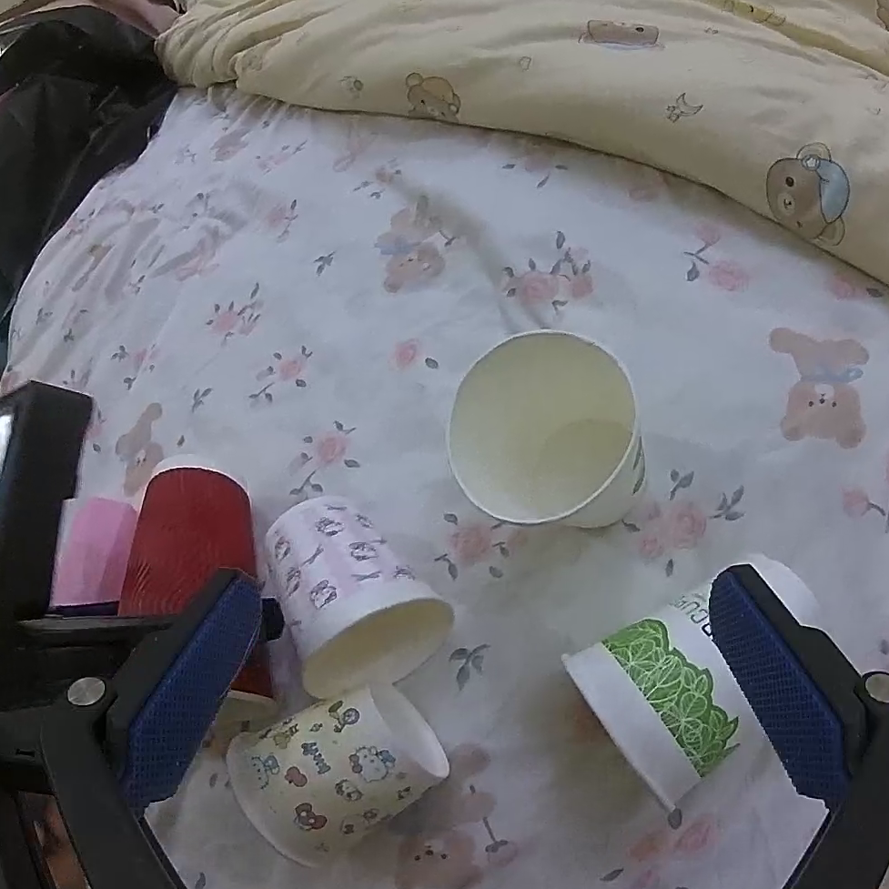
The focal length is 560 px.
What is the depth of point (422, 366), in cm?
32.2
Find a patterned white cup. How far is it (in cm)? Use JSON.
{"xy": [338, 767], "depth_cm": 17.1}
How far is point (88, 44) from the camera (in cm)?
68.6
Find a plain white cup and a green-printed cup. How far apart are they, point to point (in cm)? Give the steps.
Plain white cup: pixel (545, 443), depth ≈ 22.1 cm
Green-printed cup: pixel (656, 681), depth ≈ 15.4 cm
Offset in the image plane ≈ 7.7 cm
Depth offset = 22.1 - 15.4 = 6.7 cm
Straight-line distance = sqrt(offset in the image plane^2 + depth offset^2) = sqrt(7.7^2 + 6.7^2) = 10.2 cm
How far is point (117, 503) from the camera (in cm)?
29.3
